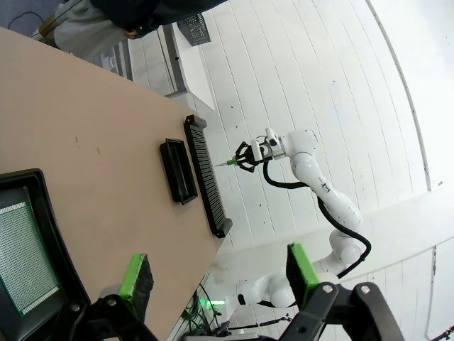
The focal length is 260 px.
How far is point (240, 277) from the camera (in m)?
2.143
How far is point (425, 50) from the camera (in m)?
1.742
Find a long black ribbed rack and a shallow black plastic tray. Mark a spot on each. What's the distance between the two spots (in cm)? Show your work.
Long black ribbed rack: pixel (194, 124), depth: about 96.0 cm
Shallow black plastic tray: pixel (169, 147), depth: about 67.1 cm
Gap in the image plane: about 12.1 cm
Depth gap = 96.0 - 67.1 = 28.9 cm
Distance = sqrt(gap in the image plane^2 + depth gap^2) = sqrt(12.1^2 + 28.9^2) = 31.3 cm
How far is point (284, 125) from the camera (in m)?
2.067
